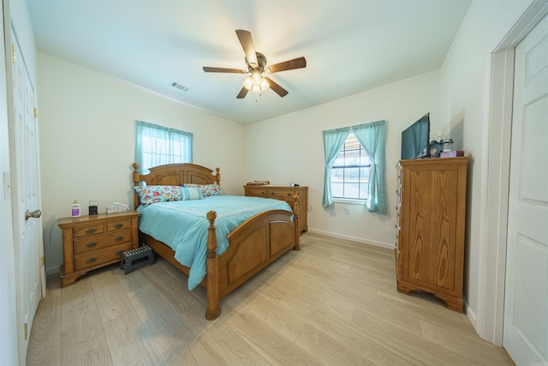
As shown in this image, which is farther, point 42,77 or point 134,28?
point 42,77

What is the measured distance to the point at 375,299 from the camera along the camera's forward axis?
5.33 ft

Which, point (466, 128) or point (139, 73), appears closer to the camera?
point (466, 128)

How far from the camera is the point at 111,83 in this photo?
8.29 ft

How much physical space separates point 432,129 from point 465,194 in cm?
150

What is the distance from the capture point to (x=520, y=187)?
1063 millimetres

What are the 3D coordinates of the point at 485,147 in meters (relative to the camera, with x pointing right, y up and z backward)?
(1.49, 0.25, -1.19)

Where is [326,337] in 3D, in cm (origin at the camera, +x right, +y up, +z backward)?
(39, -114, -125)

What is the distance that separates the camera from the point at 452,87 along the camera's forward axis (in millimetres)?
1912

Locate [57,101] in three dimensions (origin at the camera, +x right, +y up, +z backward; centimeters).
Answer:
(-271, 102, -213)

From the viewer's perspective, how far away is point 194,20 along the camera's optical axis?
1.61 metres

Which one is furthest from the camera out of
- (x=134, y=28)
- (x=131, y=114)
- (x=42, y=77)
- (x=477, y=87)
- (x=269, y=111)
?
(x=269, y=111)

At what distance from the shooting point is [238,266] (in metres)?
1.68

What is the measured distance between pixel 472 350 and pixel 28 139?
3736mm

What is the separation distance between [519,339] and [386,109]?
2744 millimetres

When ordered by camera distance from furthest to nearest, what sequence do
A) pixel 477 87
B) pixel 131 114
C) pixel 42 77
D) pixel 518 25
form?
pixel 131 114, pixel 42 77, pixel 477 87, pixel 518 25

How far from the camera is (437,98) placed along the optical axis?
93.7 inches

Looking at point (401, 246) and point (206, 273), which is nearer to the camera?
point (206, 273)

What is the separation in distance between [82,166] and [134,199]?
74 cm

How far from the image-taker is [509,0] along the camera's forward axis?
3.34 ft

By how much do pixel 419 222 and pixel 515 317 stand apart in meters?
0.72

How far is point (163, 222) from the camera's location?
2008 mm

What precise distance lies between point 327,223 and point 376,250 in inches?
35.8
